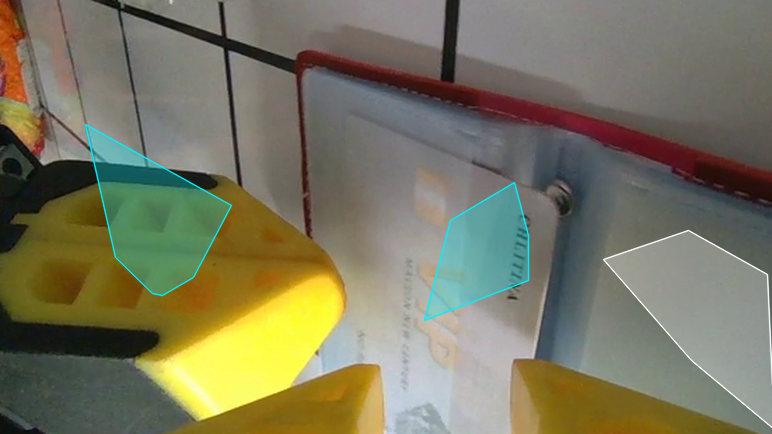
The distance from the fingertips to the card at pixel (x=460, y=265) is 25 mm.
